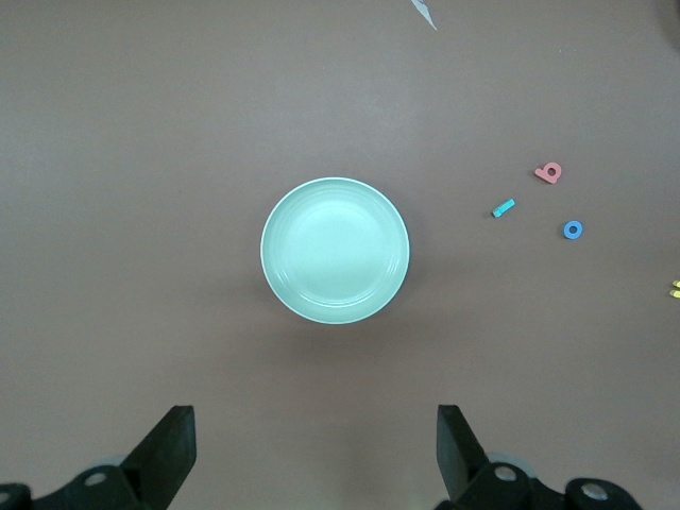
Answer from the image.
- how far till the fingertips are even with the green plate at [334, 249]
- Something like 405 mm.
- How far is the green plate from the tool's pointing line, up or down, in the wrist camera image?
- Around 41 mm up, I think.
